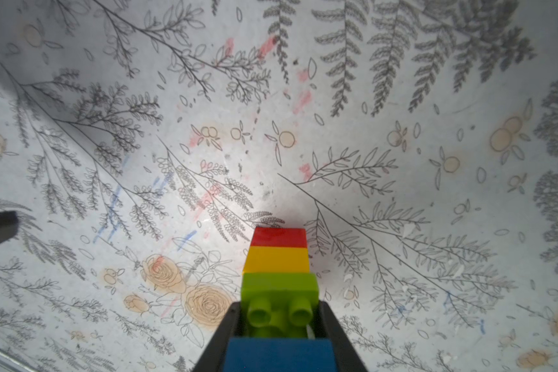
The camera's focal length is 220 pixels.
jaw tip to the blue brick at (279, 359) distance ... 1.2 in
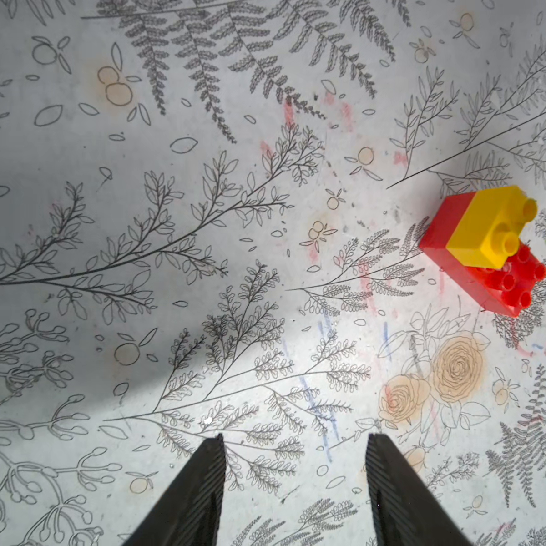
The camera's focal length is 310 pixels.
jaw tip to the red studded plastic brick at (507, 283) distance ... 4.9 in
